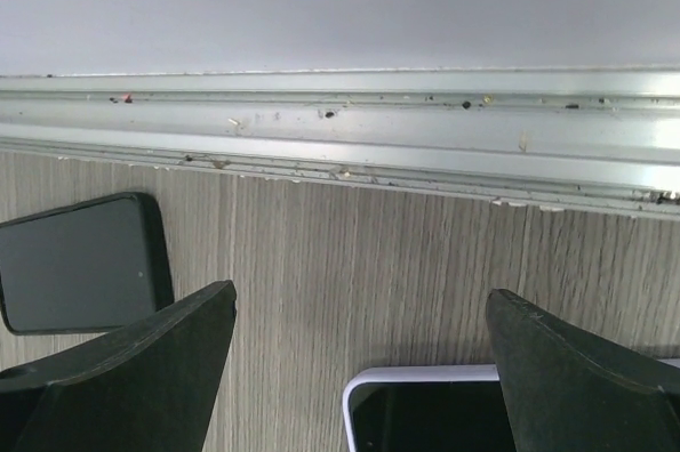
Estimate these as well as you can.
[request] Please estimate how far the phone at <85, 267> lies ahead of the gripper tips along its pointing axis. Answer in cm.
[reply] 7.5 cm
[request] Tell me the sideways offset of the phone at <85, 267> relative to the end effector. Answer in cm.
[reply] 16.4 cm left
